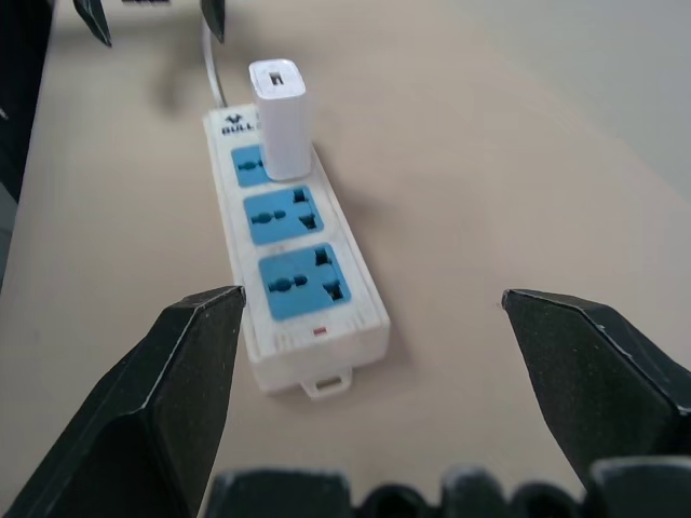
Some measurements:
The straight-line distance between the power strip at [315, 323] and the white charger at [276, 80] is 117 mm.
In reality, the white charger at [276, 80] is 24 mm wide.
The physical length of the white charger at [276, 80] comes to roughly 59 mm.
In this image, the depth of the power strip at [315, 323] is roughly 172 mm.
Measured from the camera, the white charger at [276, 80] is 202 mm away.
